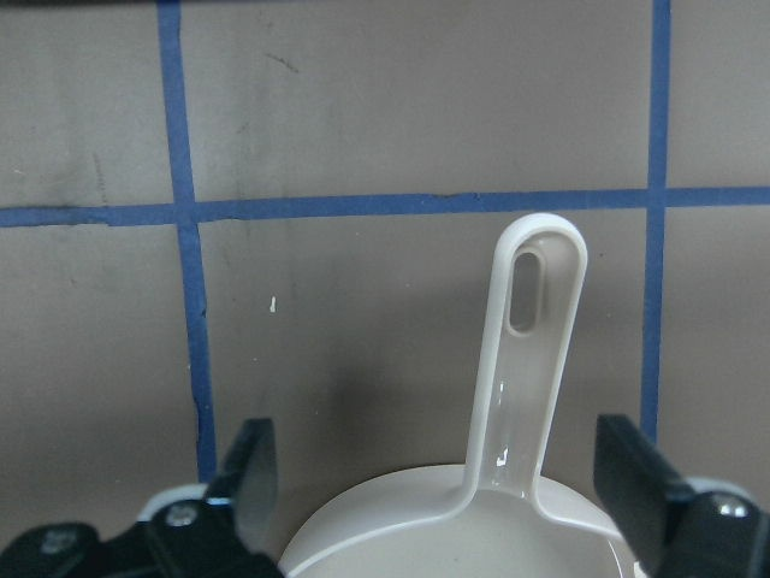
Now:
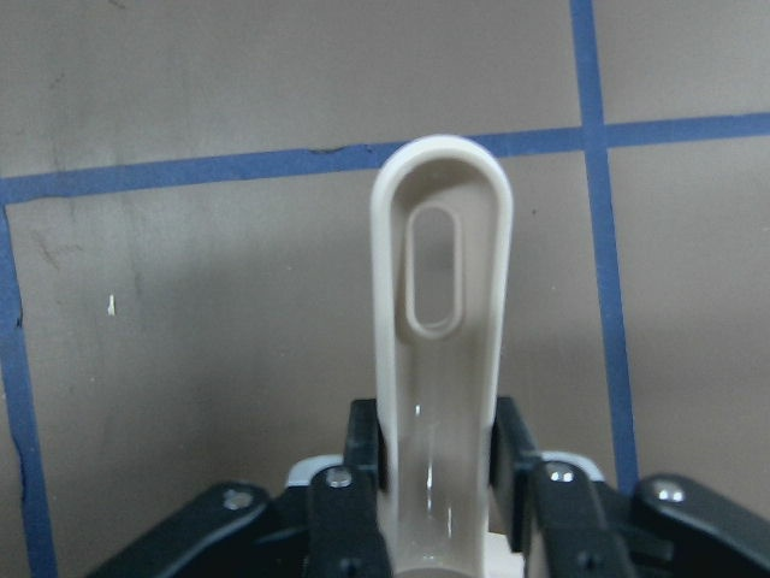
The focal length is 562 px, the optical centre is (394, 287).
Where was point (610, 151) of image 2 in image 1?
[667, 209]
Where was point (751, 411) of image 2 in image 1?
[750, 419]
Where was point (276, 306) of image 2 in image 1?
[396, 314]
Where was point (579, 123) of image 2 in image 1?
[645, 186]
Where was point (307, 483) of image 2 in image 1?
on the gripper
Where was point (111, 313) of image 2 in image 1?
[272, 310]
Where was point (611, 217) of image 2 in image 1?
[661, 262]
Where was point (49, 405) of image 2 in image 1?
[223, 375]
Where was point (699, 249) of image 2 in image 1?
[727, 293]
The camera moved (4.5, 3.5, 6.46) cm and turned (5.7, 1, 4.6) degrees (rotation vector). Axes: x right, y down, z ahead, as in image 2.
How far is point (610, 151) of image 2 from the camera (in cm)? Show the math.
Same point in image 1: (667, 209)
Lens distortion: small
With the camera's turn undone = (667, 209) rotated by (-5.7, -1, -4.6) degrees = (647, 245)
Parallax in y = 245 - 151 = 94 px
Pixels from centre = 245 - 287 = -42 px
Depth = (focal length · move down - pixels from centre · move ahead) / parallax = (562 · 3.5 - (-42) · 6.46) / 94 = (1967 - (-271.32)) / 94 = 2238.32 / 94 = 23.8 cm
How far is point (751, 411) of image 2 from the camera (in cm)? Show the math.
Same point in image 1: (750, 419)
Lens distortion: small
With the camera's turn undone = (750, 419) rotated by (-5.7, -1, -4.6) degrees = (757, 448)
Parallax in y = 448 - 411 = 37 px
Pixels from centre = 448 - 287 = 161 px
Depth = (focal length · move down - pixels from centre · move ahead) / parallax = (562 · 3.5 - 161 · 6.46) / 37 = (1967 - 1040.06) / 37 = 926.94 / 37 = 25.1 cm
